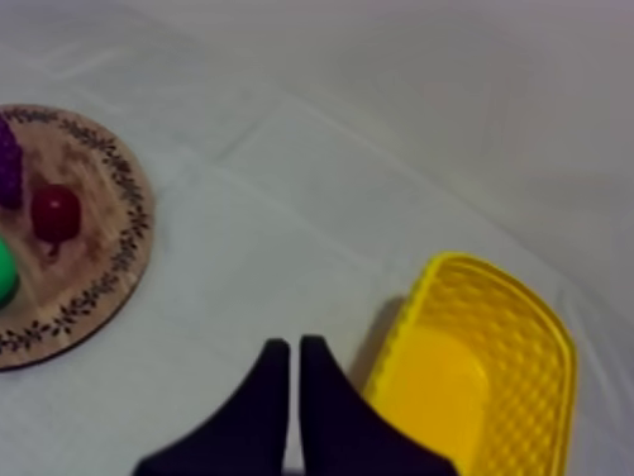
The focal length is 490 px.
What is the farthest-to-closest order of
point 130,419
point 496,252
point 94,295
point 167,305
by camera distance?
point 496,252, point 167,305, point 94,295, point 130,419

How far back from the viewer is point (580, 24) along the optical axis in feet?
1.519

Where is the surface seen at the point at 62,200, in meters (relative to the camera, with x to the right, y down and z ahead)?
(-0.215, -0.032, 0.377)

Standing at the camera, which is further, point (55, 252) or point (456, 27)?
point (456, 27)

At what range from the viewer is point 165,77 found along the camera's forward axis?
1.891 feet

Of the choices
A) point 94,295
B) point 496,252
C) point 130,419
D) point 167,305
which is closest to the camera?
point 130,419

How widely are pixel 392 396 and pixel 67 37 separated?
0.591m

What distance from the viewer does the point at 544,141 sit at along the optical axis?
0.555 m

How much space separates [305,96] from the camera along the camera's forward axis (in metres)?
0.641

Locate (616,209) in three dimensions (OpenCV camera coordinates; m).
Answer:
(0.392, -0.037, 0.557)

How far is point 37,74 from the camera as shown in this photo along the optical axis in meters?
0.504

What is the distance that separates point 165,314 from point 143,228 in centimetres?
8.4

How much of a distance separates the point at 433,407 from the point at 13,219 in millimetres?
430

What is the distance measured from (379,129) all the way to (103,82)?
356 mm

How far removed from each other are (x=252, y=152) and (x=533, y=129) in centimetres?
34.1

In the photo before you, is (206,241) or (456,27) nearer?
(206,241)

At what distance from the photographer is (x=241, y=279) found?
0.447 m

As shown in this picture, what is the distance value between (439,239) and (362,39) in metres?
0.266

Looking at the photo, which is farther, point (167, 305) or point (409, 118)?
point (409, 118)

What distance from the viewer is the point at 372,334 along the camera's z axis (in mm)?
462

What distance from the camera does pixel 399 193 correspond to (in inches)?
23.56

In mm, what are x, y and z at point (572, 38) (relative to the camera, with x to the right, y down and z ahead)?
(293, -229, 476)

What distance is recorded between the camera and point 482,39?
52.6 centimetres
